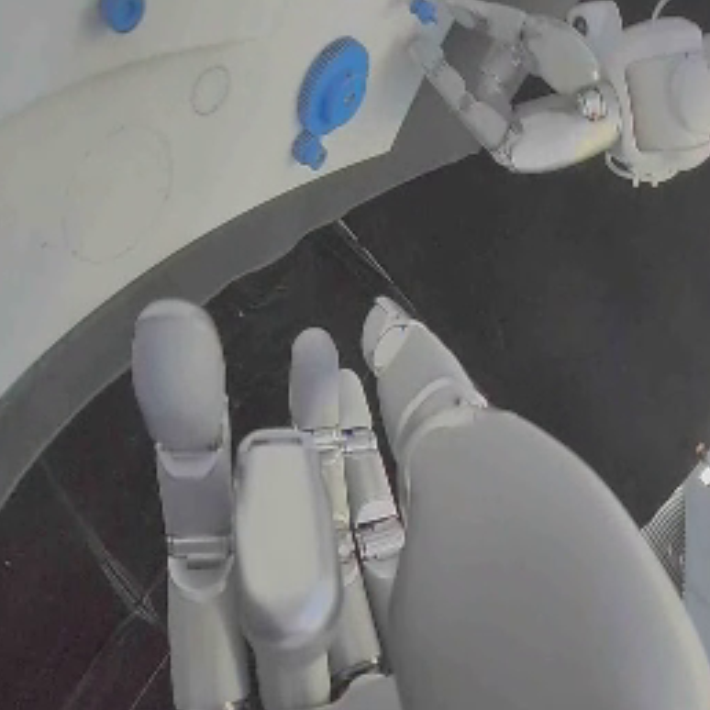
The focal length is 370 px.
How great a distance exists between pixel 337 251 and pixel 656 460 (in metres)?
1.03

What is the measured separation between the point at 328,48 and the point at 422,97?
0.633ft

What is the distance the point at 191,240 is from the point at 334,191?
0.17 metres

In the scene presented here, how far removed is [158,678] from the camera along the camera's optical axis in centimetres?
56.4

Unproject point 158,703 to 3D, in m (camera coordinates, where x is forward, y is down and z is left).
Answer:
(0.546, 0.493, 0.417)

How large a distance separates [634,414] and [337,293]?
85.7cm

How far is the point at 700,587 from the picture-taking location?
1230 millimetres

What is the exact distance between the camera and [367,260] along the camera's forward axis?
3.344ft

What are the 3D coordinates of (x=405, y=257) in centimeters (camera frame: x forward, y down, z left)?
(100.0, -21.3, -13.1)

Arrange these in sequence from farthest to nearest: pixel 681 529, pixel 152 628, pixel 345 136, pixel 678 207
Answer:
1. pixel 681 529
2. pixel 678 207
3. pixel 152 628
4. pixel 345 136

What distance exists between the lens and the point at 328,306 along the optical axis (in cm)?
92.0

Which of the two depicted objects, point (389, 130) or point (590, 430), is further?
point (590, 430)

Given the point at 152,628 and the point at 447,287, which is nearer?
the point at 152,628

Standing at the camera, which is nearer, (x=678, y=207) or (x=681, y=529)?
(x=678, y=207)

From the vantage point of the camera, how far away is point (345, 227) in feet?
3.35

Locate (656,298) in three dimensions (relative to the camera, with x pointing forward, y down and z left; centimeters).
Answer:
(76.6, -15.9, -77.5)

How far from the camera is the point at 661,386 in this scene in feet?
2.59

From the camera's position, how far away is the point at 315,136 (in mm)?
265

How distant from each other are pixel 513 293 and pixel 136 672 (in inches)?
42.72

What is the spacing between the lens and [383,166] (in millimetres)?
433

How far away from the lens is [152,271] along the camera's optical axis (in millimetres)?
231

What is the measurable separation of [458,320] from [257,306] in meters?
0.50

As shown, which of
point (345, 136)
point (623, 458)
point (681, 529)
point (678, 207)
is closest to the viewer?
point (345, 136)
